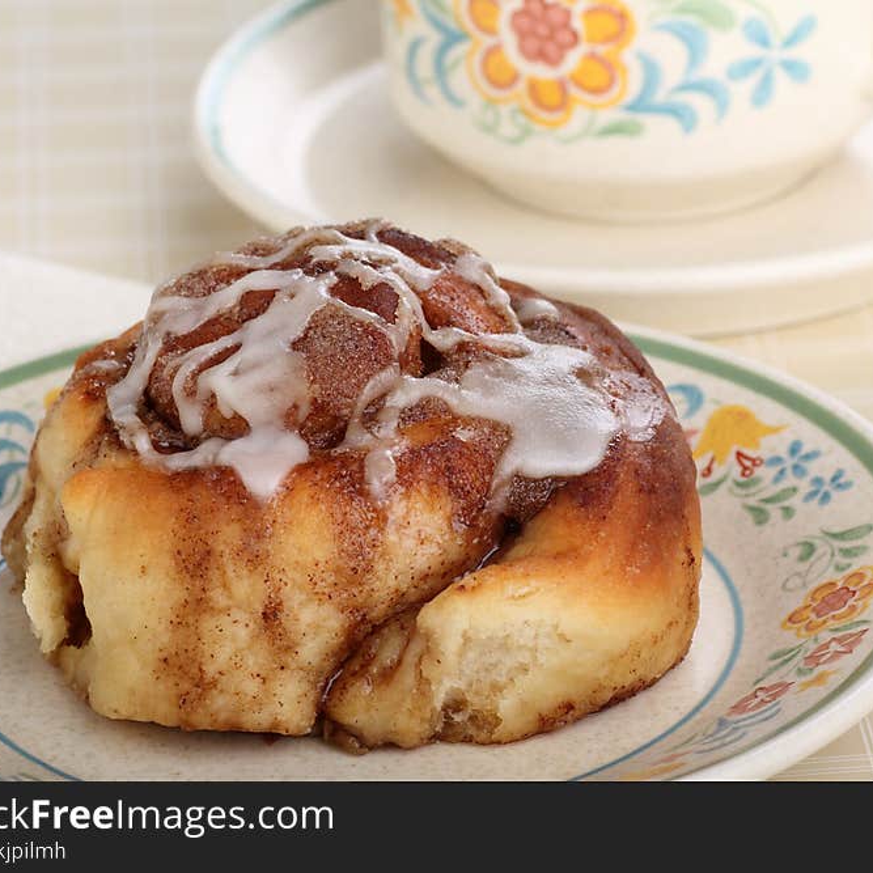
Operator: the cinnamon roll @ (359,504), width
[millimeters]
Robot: 95 mm
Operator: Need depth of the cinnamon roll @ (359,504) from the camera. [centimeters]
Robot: 38.5 cm
